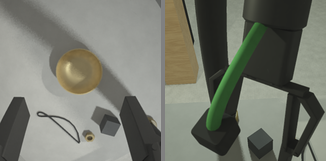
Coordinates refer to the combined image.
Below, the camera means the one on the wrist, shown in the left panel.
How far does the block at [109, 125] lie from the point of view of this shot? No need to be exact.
I'd estimate 16 inches.
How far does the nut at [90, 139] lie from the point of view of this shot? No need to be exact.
I'd estimate 18 inches.
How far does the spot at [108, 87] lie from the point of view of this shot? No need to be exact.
I'd estimate 17 inches.
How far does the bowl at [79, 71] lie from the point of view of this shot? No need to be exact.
I'd estimate 17 inches.
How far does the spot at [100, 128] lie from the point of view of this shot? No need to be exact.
I'd estimate 17 inches.
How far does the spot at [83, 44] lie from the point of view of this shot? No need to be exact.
I'd estimate 16 inches.
